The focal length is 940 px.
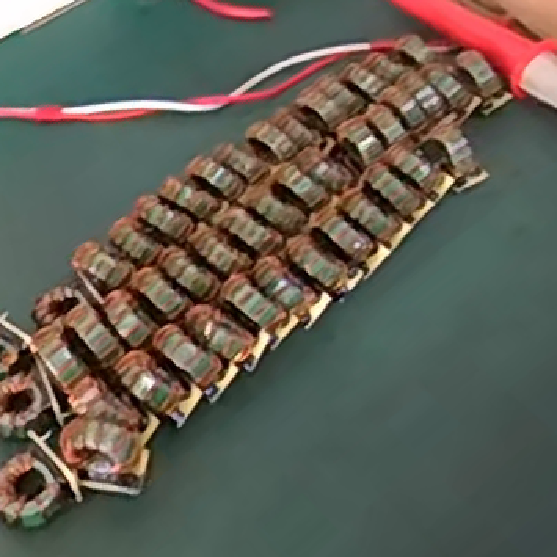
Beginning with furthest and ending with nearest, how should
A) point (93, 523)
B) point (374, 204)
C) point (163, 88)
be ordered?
point (163, 88) > point (374, 204) > point (93, 523)

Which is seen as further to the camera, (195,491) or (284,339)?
(284,339)

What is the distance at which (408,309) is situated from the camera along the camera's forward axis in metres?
0.545

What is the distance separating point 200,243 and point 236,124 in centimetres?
12.4

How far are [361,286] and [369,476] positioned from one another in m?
0.126

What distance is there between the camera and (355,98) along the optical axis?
2.064ft

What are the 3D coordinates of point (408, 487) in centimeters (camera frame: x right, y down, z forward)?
(5.8, 9.5, 46.5)

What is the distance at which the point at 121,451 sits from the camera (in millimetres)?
438

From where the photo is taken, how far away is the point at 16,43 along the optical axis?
2.446 feet

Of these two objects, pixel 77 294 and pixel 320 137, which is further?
pixel 320 137

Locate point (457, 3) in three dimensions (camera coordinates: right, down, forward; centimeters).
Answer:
(13.5, -21.0, 73.1)

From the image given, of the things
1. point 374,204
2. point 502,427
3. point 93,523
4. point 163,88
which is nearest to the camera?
point 93,523

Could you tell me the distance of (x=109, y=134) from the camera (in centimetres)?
64.5

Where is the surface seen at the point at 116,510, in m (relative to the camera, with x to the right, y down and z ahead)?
(-0.077, 0.108, 0.449)

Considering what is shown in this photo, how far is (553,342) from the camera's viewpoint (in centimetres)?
52.5

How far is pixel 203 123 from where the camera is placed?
0.649m

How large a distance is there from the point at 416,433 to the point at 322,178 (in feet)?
0.564

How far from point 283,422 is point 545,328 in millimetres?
153

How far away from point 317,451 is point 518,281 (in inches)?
6.44

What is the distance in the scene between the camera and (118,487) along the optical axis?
0.452 meters

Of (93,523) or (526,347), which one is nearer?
(93,523)

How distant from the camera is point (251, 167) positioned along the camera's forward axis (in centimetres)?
58.9

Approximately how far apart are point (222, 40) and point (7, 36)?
0.176 meters
